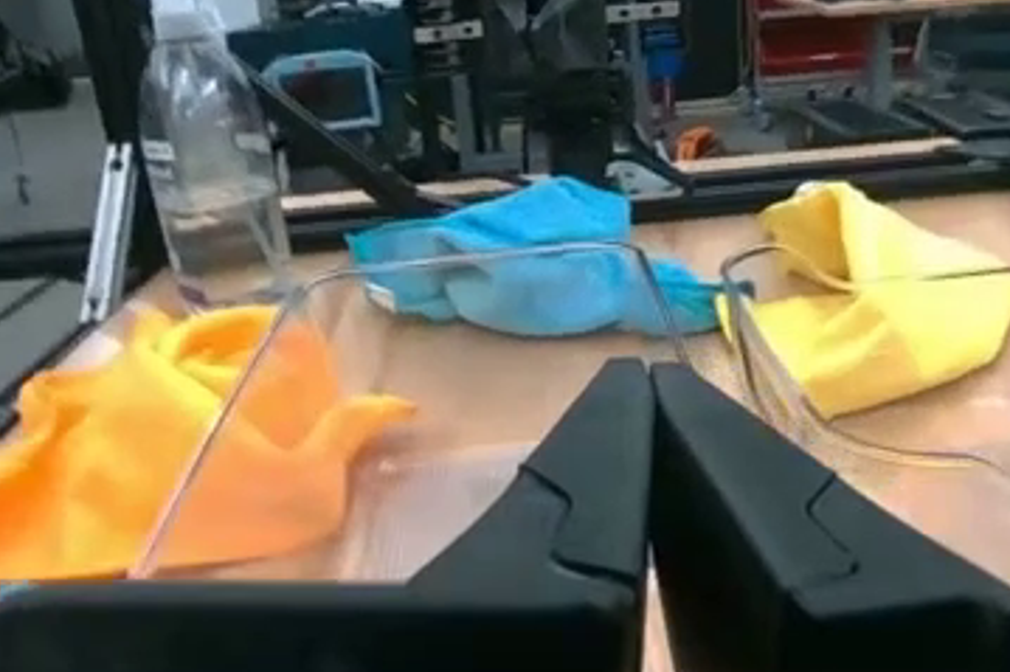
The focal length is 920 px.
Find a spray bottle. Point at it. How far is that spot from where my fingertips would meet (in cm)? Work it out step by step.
Where the fingertips would meet: pixel (658, 391), depth ≈ 10.9 cm
Spray bottle: pixel (209, 161), depth ≈ 60.2 cm
Ahead = object depth - fingertip depth = 60.2 - 10.9 = 49.3 cm
Right of the fingertips ≈ -24.9 cm
Down from the fingertips ≈ -6.8 cm
Total distance = sqrt(ahead^2 + right^2 + down^2) = sqrt(49.3^2 + (-24.9)^2 + (-6.8)^2) = 55.6 cm
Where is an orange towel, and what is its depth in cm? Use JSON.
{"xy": [46, 513], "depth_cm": 39.3}
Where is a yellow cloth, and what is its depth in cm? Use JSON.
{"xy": [884, 341], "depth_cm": 43.7}
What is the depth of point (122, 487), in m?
0.389
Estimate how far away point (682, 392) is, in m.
0.094
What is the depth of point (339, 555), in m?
0.381
